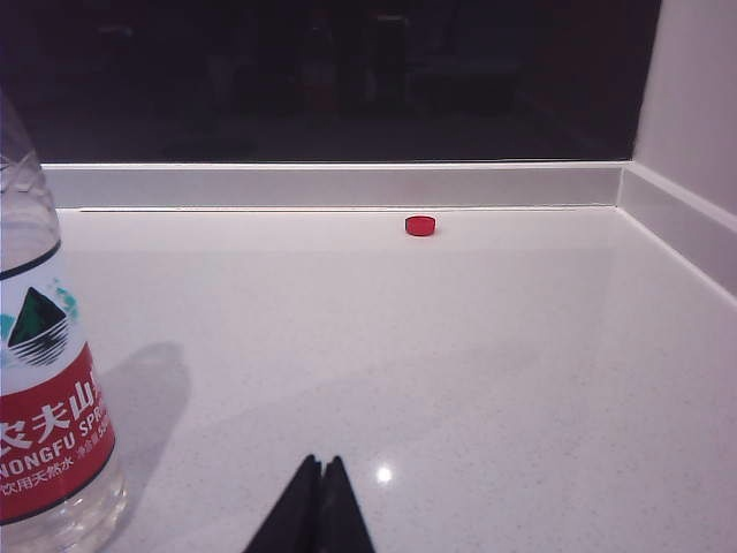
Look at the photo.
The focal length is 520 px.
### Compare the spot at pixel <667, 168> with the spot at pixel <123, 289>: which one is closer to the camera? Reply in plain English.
The spot at pixel <123, 289> sits closer.

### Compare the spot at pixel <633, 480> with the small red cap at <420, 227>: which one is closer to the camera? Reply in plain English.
The spot at pixel <633, 480> sits closer.

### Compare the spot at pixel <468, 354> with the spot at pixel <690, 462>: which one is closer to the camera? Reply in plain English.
The spot at pixel <690, 462> sits closer.

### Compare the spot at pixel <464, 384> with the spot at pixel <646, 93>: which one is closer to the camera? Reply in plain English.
The spot at pixel <464, 384> sits closer.

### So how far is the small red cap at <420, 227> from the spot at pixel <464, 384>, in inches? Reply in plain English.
~10.8 inches

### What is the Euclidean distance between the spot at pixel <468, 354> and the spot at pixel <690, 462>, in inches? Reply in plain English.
They're about 5.4 inches apart.

